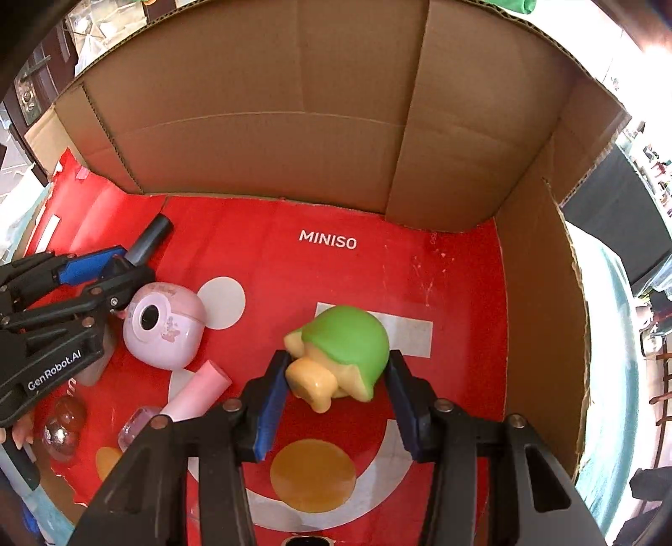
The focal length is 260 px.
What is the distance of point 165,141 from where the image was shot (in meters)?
0.120

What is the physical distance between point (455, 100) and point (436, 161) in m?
0.036

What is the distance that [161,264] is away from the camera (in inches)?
5.67

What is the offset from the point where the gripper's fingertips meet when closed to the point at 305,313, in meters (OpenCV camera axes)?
(-0.018, -0.025, 0.008)

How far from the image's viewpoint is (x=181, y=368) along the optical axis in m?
0.111

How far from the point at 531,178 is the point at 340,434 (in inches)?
6.27

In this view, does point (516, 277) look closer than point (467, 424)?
No

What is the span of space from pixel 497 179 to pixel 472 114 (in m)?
0.041

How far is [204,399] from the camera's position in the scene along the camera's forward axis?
102 mm

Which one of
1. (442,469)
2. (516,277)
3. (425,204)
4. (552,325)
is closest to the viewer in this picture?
(442,469)

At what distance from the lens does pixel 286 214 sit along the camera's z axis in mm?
159

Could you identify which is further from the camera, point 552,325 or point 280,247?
point 280,247

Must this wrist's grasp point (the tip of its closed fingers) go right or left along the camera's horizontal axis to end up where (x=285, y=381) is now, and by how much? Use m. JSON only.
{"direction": "left", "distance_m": 0.023}

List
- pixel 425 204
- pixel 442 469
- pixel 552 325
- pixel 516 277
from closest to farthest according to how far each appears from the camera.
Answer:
pixel 442 469, pixel 552 325, pixel 516 277, pixel 425 204

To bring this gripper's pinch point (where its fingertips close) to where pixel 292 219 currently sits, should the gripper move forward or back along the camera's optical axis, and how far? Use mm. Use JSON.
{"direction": "forward", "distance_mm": 29}

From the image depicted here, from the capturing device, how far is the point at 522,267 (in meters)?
0.101

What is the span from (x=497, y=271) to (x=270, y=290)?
5.04 inches

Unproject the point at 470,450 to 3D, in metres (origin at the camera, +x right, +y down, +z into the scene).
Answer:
(0.037, 0.044, 0.054)

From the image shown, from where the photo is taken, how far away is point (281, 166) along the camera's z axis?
136 millimetres

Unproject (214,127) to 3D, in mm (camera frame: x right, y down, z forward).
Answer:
(-69, -93, 111)

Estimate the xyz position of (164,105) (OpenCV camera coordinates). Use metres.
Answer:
(-0.100, -0.108, 0.093)

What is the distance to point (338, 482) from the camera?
8.8 cm

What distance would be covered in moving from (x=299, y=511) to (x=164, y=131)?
0.232 meters

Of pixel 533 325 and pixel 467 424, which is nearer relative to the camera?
pixel 467 424

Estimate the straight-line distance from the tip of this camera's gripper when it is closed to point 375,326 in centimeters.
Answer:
3.4

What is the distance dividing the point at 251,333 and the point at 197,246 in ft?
0.236

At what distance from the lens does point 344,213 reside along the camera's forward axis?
158 millimetres
